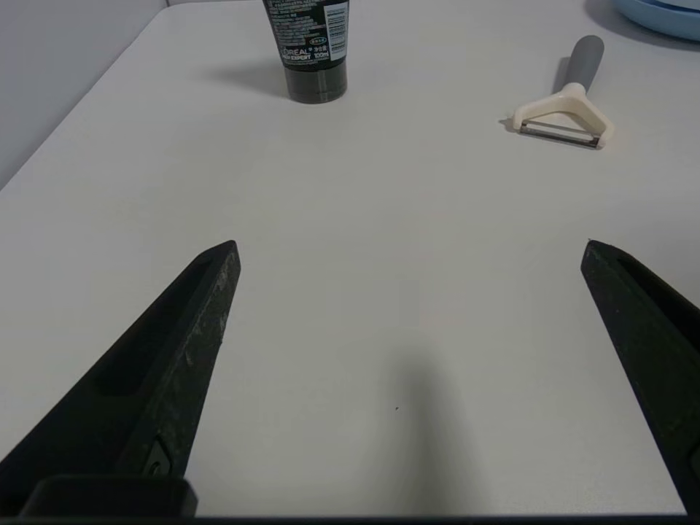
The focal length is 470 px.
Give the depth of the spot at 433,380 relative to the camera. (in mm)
~187 mm
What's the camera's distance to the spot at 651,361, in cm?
~8.9 cm
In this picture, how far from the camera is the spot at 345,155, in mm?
~304 mm
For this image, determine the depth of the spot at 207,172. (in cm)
~30.2 cm
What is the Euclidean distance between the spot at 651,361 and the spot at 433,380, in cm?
~10.5 cm
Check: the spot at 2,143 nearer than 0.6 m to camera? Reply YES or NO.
YES
